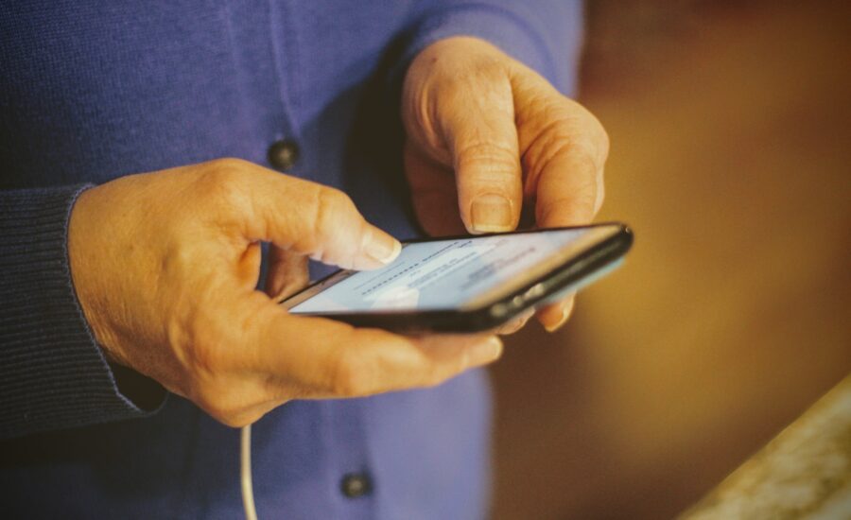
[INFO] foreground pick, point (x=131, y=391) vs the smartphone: The smartphone
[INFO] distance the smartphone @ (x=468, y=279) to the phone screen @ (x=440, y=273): 2.4 cm
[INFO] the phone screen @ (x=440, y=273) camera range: 30.5 cm
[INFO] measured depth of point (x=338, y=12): 42.5 cm
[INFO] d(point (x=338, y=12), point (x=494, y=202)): 15.3 cm
